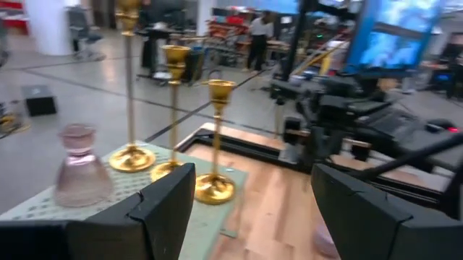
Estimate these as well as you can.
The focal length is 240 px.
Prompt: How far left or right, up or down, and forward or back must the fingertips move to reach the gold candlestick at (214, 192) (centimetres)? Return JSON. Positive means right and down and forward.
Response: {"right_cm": -3.7, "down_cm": 13.3, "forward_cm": 17.8}

